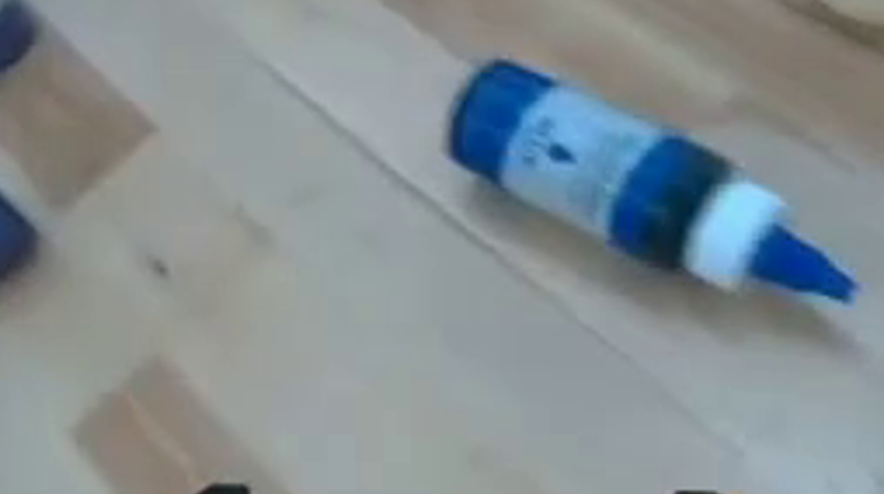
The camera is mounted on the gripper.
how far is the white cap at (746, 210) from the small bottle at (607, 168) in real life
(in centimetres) around 3.8 cm
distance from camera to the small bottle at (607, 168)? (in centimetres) around 30.1 cm
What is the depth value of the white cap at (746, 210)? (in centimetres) around 28.7 cm
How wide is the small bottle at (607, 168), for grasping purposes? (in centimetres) around 3.3 cm
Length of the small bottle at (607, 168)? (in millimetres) around 119 mm
